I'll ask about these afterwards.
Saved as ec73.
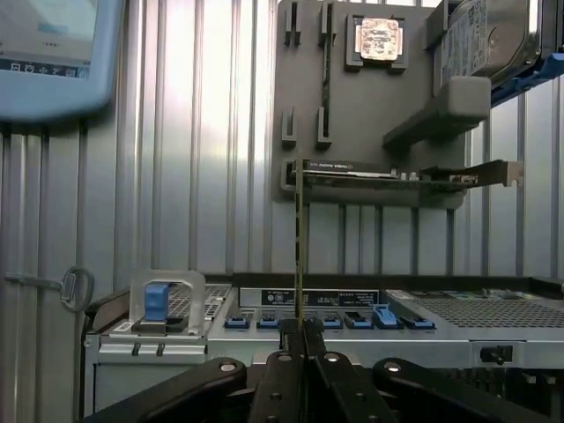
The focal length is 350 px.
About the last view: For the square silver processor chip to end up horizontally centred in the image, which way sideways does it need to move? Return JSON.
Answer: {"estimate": "left"}
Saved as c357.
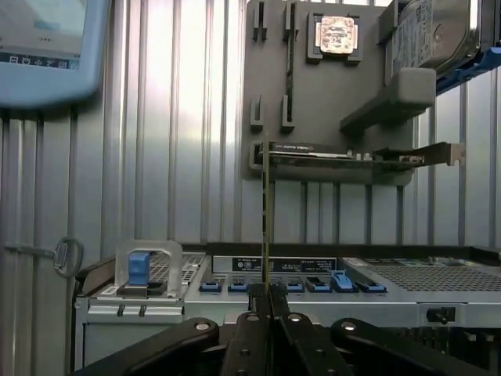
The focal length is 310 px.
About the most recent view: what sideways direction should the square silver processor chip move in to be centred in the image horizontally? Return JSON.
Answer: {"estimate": "left"}
